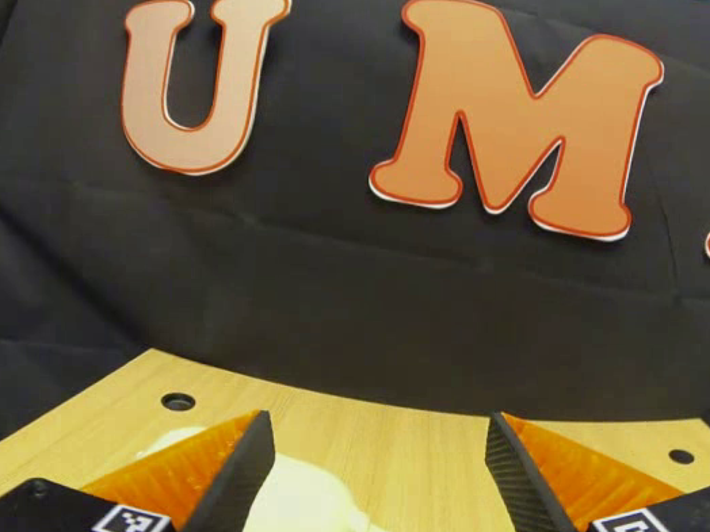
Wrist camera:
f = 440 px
> Looking at this photo, what's the depth of point 544,479?
Approximately 10.0 centimetres
> Looking at this photo, what's the depth of point 416,117?
Approximately 55.7 centimetres
> Looking at this photo, what's the depth of point 431,367?
Approximately 72.1 centimetres
> Looking at this photo, what's the depth of point 535,386?
Approximately 70.1 centimetres
